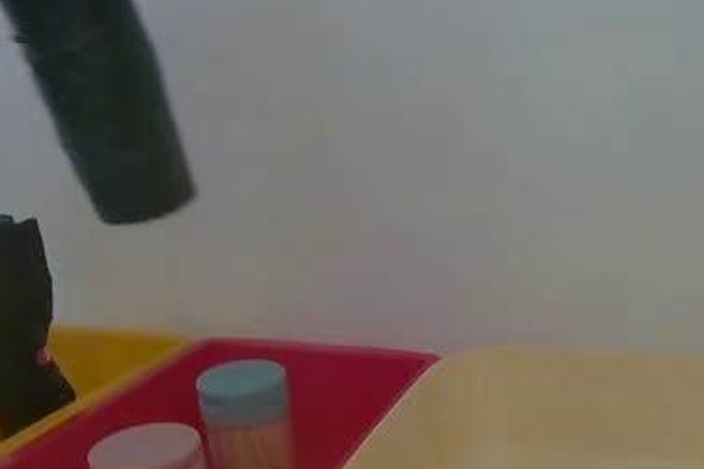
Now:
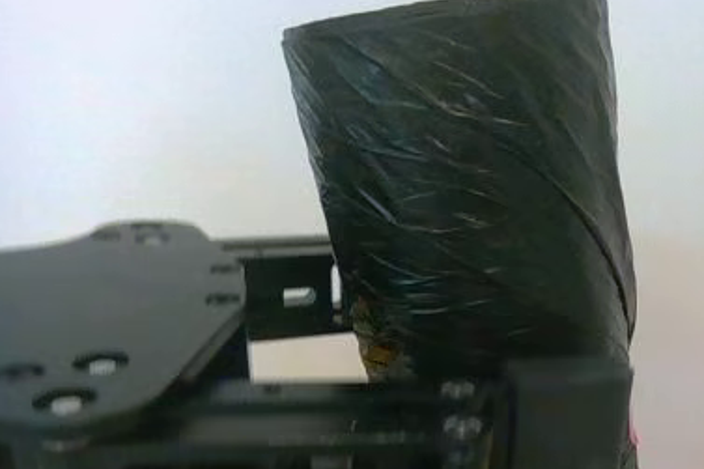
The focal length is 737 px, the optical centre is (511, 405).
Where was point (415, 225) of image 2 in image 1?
moved
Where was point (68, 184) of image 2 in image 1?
out of view
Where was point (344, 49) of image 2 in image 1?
moved
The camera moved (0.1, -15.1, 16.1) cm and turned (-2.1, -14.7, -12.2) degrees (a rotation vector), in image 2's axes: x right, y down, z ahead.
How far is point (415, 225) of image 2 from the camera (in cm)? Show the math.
Same point in image 1: it moved, so can't triangulate
Depth by eye ~ 10.2 cm
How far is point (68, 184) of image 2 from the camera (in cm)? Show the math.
Same point in image 1: out of view, so can't triangulate
Depth by eye ~ 51.3 cm
